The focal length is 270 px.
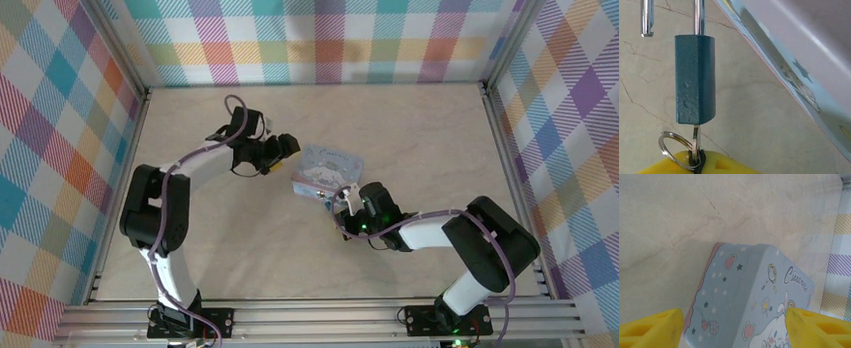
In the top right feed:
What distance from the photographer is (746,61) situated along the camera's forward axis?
4.61 inches

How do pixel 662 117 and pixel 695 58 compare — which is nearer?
pixel 695 58

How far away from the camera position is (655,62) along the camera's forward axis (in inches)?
4.99

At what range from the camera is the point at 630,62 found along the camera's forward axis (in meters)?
0.130

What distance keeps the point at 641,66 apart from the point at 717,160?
68mm

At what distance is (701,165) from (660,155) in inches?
1.60

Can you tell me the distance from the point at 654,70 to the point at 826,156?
0.267 feet

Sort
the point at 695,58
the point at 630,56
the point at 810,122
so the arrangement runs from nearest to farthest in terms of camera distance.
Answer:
the point at 695,58 → the point at 810,122 → the point at 630,56

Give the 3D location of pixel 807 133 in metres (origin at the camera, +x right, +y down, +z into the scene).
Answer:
(0.026, 0.017, 0.105)

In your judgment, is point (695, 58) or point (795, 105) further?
point (795, 105)

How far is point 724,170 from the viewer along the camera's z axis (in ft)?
0.258

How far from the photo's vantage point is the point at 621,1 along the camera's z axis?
0.468 feet

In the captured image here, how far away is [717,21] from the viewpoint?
0.125m

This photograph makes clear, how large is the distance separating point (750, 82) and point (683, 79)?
0.141ft

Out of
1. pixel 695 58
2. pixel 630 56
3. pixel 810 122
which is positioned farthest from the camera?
pixel 630 56

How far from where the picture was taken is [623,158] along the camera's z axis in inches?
4.60

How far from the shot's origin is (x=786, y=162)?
0.104 m

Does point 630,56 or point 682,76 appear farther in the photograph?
point 630,56

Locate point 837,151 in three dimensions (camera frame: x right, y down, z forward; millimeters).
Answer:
(35, 22, 101)

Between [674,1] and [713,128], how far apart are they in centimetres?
6.9

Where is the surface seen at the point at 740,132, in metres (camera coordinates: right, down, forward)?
(0.002, 0.018, 0.110)

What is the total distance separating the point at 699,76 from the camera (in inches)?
3.01
